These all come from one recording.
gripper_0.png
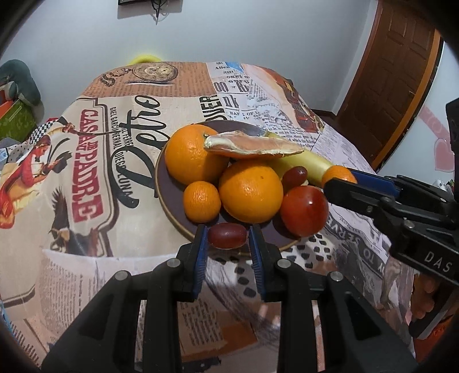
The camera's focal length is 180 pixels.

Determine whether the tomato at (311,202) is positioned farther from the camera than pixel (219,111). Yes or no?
No

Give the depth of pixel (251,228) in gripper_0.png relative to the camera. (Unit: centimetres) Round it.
11

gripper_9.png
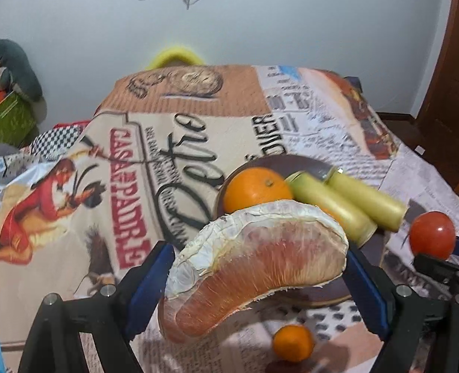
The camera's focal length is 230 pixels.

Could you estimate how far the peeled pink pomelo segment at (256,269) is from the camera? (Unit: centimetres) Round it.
10

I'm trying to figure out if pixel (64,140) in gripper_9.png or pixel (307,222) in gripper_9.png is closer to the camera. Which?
pixel (307,222) in gripper_9.png

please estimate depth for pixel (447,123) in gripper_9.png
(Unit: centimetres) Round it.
121

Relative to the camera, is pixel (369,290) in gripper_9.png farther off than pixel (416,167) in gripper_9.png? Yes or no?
No

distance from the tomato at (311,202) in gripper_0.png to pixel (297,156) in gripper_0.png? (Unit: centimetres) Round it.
8

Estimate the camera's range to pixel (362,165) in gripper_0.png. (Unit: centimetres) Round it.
31

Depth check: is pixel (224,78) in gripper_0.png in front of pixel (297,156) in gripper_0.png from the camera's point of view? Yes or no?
No

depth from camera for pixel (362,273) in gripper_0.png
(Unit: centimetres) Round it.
16

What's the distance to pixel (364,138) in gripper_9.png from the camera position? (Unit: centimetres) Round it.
36

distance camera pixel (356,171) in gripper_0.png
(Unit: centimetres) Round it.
13

